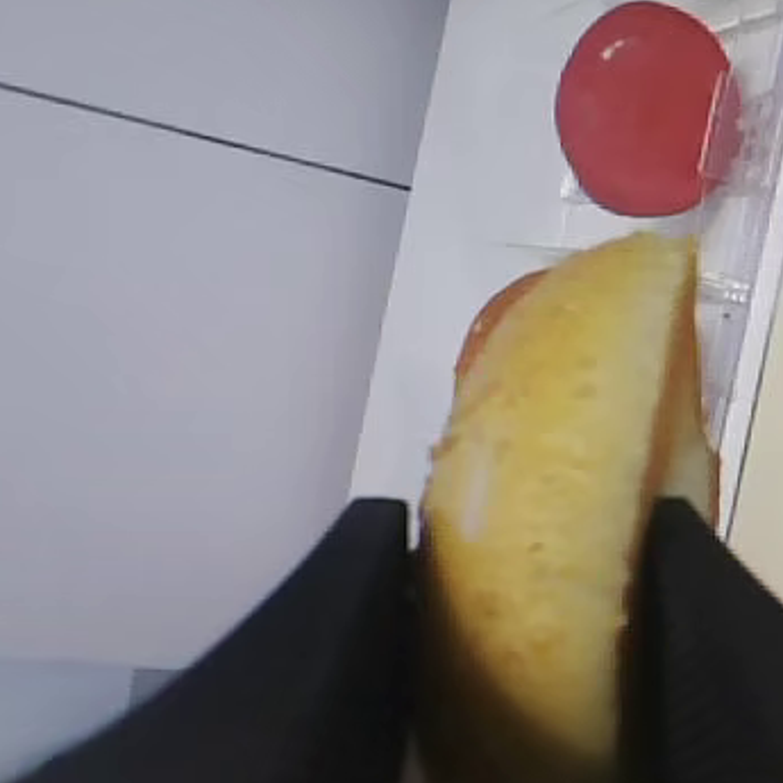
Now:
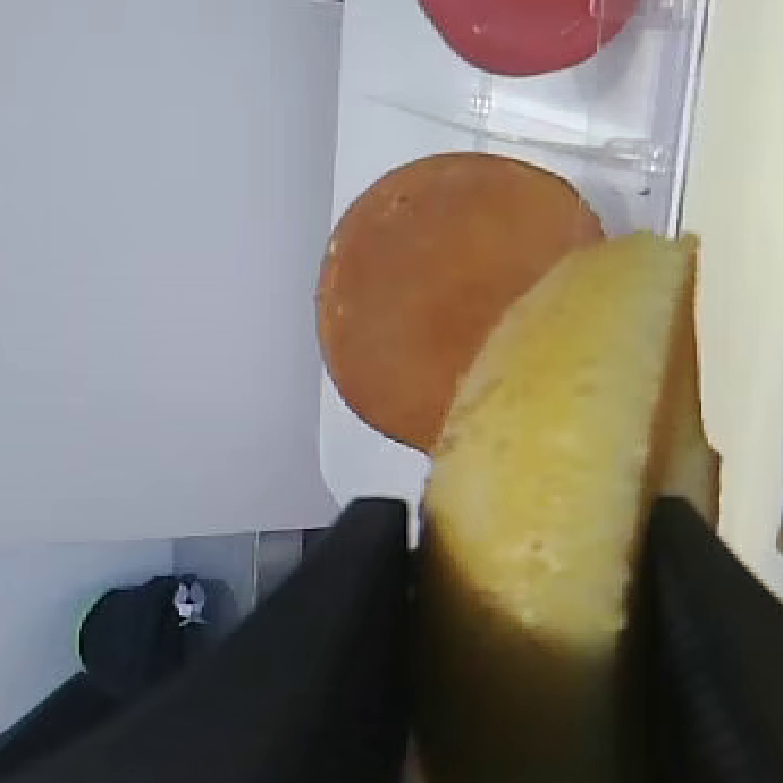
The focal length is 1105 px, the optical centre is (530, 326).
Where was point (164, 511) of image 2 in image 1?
[173, 645]
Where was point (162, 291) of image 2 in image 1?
[208, 429]
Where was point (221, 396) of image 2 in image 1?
[245, 535]
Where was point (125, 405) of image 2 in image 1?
[156, 534]
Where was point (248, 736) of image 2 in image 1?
on the gripper
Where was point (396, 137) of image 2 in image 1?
[463, 298]
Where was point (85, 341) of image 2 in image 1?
[130, 468]
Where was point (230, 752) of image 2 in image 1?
on the gripper
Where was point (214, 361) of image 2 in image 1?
[244, 502]
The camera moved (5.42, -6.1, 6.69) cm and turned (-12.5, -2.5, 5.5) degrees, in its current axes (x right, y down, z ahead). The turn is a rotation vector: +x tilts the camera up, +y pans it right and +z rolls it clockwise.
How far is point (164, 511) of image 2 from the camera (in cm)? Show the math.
Same point in image 1: (173, 645)
Lens distortion: small
Corrected for the turn = (173, 645) rotated by (12.5, 2.5, -5.5) degrees = (258, 422)
Disparity in x = 258 − 164 = 94 px
Pixels from centre = 258 − 530 = -272 px
Depth = (focal length × move right − pixels from centre × move ahead) ÷ disparity = (1105 × 5.42 − (-272) × 6.69) ÷ 94 = (5989.1 − (-1819.68)) ÷ 94 = 7808.78 ÷ 94 = 83.1 cm
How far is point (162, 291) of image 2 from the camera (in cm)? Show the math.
Same point in image 1: (208, 429)
Lens distortion: small
Corrected for the turn = (208, 429) rotated by (12.5, 2.5, -5.5) degrees = (259, 215)
Disparity in x = 259 − 162 = 97 px
Pixels from centre = 259 − 530 = -271 px
Depth = (focal length × move right − pixels from centre × move ahead) ÷ disparity = (1105 × 5.42 − (-271) × 6.69) ÷ 97 = (5989.1 − (-1812.99)) ÷ 97 = 7802.09 ÷ 97 = 80.4 cm
